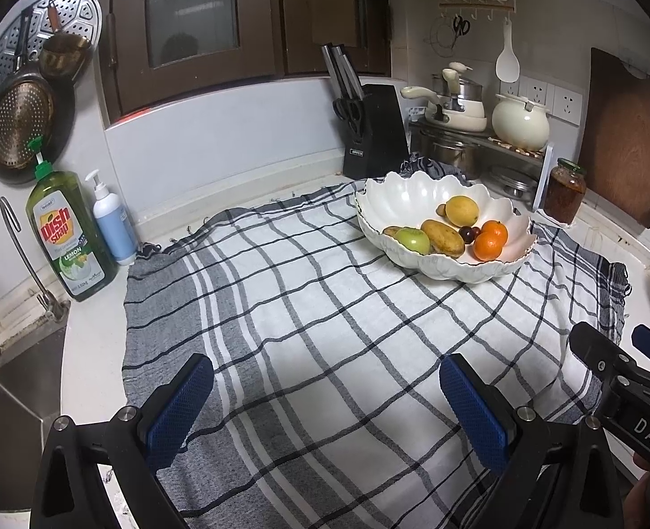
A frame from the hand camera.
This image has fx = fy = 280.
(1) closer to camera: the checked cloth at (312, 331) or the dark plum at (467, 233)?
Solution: the checked cloth
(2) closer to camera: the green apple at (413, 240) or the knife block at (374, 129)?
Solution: the green apple
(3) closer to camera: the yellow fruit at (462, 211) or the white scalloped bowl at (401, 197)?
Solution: the yellow fruit
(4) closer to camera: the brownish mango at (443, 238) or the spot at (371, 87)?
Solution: the brownish mango at (443, 238)
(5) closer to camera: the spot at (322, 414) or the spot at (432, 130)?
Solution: the spot at (322, 414)
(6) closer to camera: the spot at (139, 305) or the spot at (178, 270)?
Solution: the spot at (139, 305)
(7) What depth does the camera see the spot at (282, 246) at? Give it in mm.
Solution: 435 millimetres
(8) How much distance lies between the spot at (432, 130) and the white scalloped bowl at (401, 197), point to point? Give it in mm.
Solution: 319 millimetres
